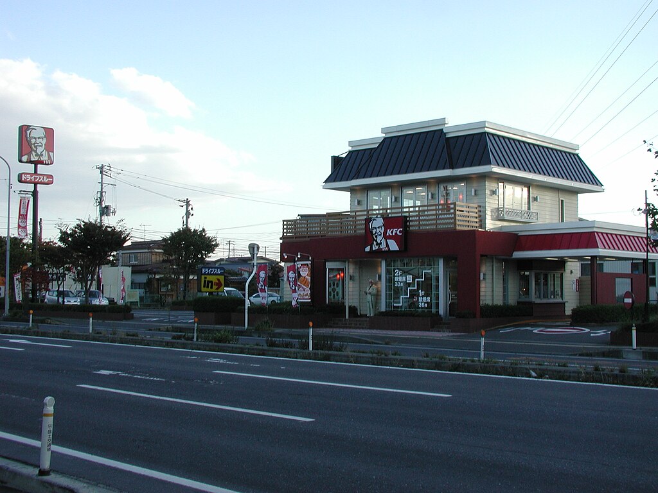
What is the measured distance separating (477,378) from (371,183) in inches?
889

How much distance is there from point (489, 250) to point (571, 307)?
8.69m

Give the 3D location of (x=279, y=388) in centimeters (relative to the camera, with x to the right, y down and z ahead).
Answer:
(-90, 255, 1251)

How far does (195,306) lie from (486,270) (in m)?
15.1

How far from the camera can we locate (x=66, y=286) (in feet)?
251

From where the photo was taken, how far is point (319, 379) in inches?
534

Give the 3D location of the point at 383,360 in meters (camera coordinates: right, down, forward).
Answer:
(1.26, 2.66, 16.20)

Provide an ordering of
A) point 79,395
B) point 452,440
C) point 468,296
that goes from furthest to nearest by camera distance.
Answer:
point 468,296
point 79,395
point 452,440

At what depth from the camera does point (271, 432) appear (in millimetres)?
8883

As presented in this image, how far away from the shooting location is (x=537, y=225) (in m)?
31.3

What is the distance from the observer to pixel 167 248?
205 feet

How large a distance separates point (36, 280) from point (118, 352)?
2800cm

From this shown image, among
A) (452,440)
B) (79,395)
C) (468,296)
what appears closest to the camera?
(452,440)

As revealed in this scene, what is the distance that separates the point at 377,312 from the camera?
33.8m

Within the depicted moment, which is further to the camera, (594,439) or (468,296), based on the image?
(468,296)

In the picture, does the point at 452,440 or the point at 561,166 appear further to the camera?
the point at 561,166

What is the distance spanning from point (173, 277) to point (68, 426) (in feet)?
188

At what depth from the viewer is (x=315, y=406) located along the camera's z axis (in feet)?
35.2

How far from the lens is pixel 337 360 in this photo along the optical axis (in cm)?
1706

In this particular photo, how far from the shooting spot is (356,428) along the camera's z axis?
907cm

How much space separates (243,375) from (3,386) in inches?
175

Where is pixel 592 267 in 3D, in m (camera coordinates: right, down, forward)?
(11.42, 0.91, 30.20)

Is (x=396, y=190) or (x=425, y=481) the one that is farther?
(x=396, y=190)
